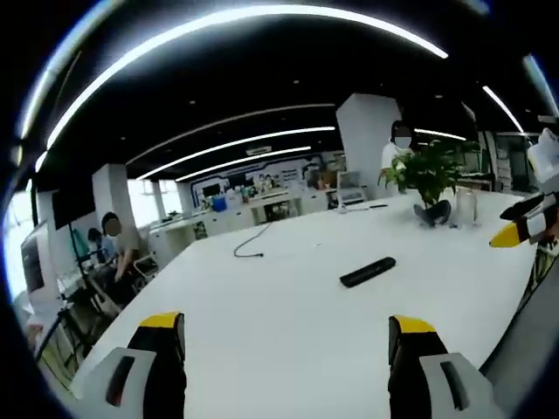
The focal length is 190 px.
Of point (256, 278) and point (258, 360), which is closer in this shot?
point (258, 360)

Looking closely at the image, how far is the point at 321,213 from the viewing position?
116.7 centimetres

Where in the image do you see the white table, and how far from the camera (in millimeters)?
(288, 323), 301 millimeters

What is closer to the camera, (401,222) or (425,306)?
(425,306)

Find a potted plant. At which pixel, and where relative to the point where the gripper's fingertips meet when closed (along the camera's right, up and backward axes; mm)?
(431, 179), offset (559, 227, -428)

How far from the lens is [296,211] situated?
3.045 meters

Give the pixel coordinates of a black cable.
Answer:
(260, 255)

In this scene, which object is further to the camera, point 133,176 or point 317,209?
point 133,176

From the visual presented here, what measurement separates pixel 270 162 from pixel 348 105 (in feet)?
8.250

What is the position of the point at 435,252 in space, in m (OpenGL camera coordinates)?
(0.395, -0.077, -0.381)

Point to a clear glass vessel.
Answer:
(465, 208)

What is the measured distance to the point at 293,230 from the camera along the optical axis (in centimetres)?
89.4

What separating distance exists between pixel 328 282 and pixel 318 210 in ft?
7.863

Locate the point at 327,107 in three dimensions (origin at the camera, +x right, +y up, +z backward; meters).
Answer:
(0.818, 2.518, -3.362)

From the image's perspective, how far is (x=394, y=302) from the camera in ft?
0.914

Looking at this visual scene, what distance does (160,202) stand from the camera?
3.998 metres

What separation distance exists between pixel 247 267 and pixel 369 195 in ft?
9.305

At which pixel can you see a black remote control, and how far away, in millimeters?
(368,271), 382 millimeters

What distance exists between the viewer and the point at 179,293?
1.508ft

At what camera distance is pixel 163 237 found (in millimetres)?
2207

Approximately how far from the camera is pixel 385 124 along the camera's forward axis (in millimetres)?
2486

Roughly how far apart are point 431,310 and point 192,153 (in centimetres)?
492.2
